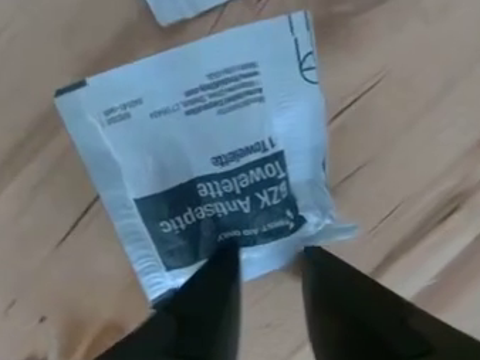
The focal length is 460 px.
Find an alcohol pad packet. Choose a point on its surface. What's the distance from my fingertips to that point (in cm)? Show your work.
Where the fingertips would meet: at (275, 262), depth: about 10.9 cm
Alcohol pad packet: at (193, 122), depth: about 10.2 cm
Ahead = object depth - fingertip depth = 10.2 - 10.9 = -0.7 cm
Right of the fingertips: about -1.9 cm
Down from the fingertips: about -3.2 cm
Total distance = sqrt(ahead^2 + right^2 + down^2) = sqrt((-0.7)^2 + (-1.9)^2 + (-3.2)^2) = 3.8 cm
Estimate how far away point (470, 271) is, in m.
0.118
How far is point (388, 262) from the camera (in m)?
0.116
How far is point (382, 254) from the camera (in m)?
0.116
